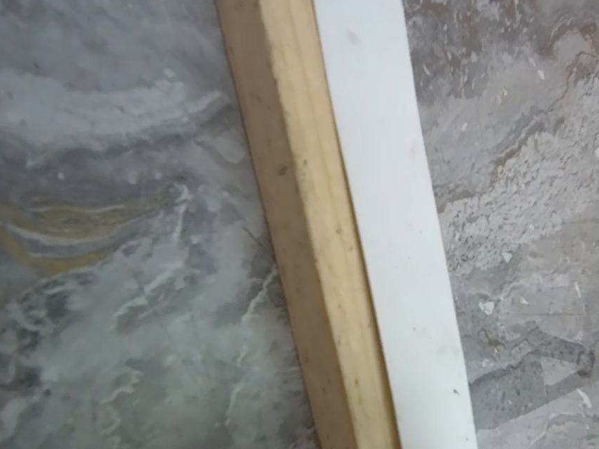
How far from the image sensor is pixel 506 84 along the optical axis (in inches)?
6.36

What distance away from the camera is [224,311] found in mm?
113

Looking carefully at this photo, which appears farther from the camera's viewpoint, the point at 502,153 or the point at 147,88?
the point at 502,153

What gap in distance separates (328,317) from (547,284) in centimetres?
10.0

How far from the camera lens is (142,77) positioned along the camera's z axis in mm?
113

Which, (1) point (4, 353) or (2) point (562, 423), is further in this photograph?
(2) point (562, 423)

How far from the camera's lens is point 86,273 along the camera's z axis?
0.104 meters

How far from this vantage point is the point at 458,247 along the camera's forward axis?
14.4 cm

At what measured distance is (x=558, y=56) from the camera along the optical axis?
0.581 ft

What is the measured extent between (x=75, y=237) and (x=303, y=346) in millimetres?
50

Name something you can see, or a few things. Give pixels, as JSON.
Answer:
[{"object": "white mat board", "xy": [390, 175]}]

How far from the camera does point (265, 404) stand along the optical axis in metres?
0.114

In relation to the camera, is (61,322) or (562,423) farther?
(562,423)

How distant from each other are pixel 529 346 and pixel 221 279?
0.359 feet

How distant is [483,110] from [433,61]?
24 mm

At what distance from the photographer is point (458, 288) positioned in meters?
0.142

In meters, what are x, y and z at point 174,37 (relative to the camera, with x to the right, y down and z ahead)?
(-0.024, -0.036, 0.116)

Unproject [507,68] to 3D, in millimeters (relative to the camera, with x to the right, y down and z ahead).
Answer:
(74, -53, 163)
